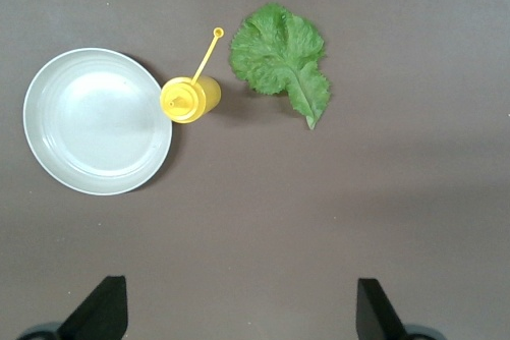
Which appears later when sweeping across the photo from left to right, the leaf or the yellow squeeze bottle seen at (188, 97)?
the leaf
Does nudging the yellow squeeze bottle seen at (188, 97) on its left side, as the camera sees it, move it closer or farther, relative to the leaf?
closer
